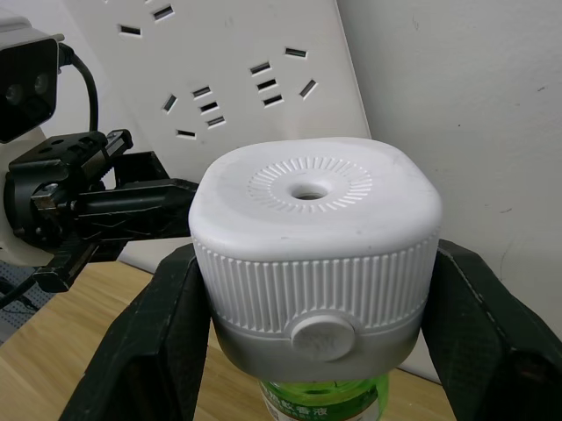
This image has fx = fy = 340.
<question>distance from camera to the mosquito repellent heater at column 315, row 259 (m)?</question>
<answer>0.063</answer>
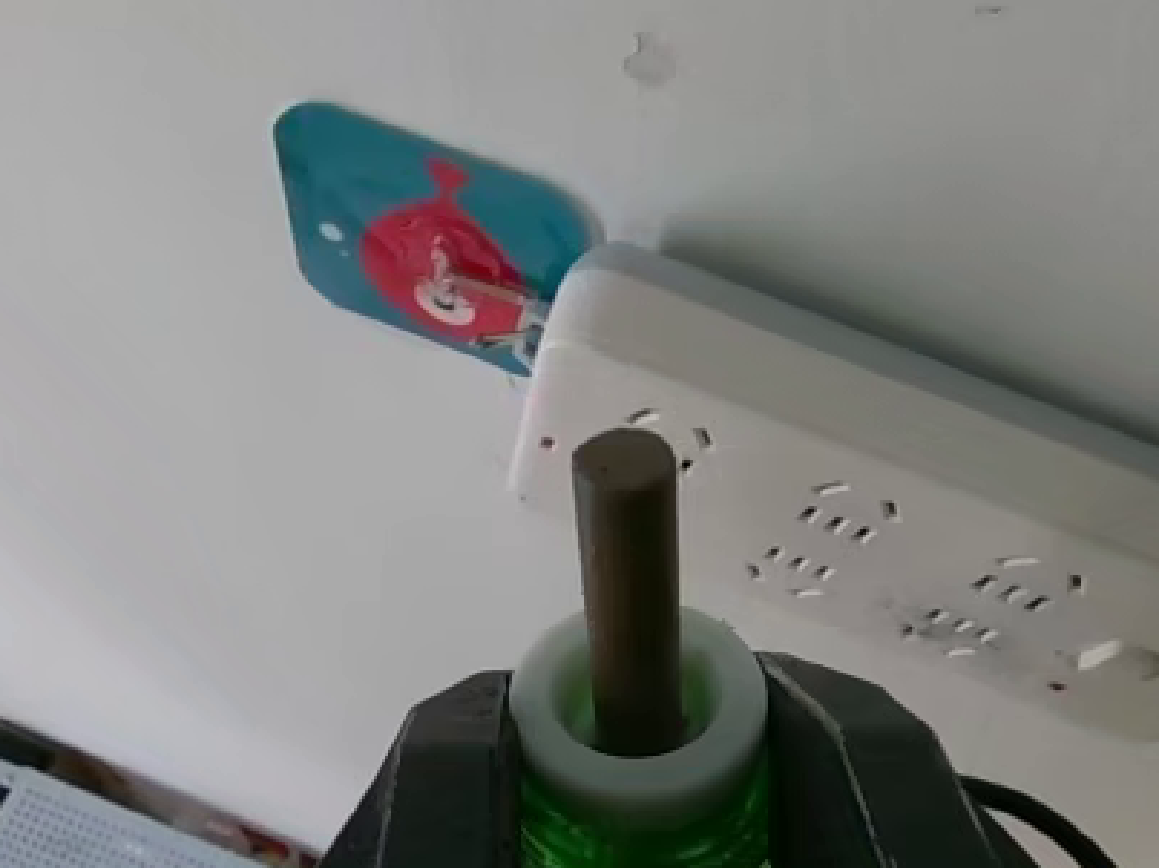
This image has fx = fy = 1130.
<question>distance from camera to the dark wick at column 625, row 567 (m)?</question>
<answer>0.080</answer>
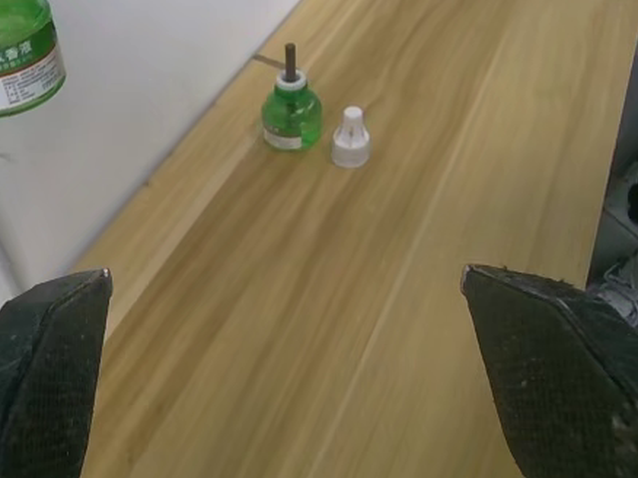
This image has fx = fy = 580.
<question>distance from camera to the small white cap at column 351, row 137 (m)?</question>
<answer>0.407</answer>
